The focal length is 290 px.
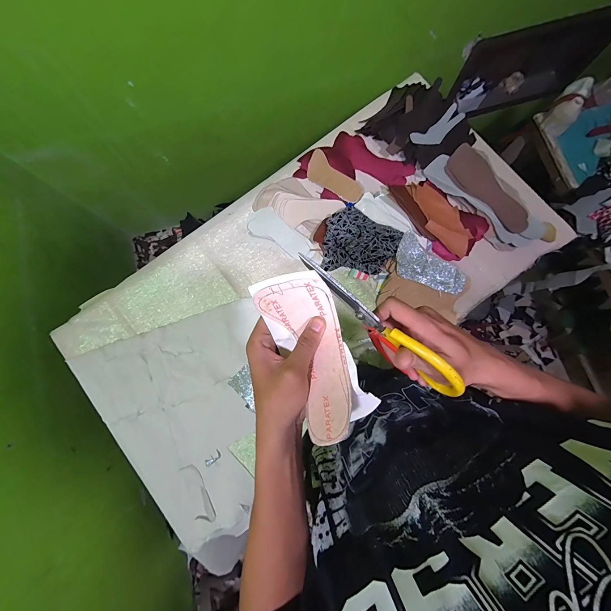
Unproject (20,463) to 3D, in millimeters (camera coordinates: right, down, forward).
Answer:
(-741, 411, 748)

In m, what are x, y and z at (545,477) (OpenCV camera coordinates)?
(0.181, 0.130, 0.217)

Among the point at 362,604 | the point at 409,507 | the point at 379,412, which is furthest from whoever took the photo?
the point at 379,412

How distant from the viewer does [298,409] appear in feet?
0.896

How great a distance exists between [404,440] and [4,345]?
1.018m

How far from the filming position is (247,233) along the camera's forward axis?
757 millimetres

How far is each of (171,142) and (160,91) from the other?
0.205m

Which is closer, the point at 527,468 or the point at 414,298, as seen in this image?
the point at 527,468

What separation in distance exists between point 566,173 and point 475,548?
1.167 m

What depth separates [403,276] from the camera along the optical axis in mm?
702

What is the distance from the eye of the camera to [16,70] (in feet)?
2.300

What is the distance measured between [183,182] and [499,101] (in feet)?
5.229

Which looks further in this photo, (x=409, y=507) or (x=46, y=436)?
(x=46, y=436)

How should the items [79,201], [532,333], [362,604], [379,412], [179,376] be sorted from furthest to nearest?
[532,333], [79,201], [179,376], [379,412], [362,604]

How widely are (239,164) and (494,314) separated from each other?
4.731 ft

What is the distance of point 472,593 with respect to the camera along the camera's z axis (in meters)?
0.175

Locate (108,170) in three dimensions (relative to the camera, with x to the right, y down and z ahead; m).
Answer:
(-0.758, -0.522, 1.110)

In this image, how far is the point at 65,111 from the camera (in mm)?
826

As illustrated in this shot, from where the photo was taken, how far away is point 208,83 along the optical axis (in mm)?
892

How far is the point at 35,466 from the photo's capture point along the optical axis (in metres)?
0.781

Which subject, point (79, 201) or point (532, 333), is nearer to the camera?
point (79, 201)

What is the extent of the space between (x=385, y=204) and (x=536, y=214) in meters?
0.384

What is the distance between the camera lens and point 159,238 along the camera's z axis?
5.132 feet
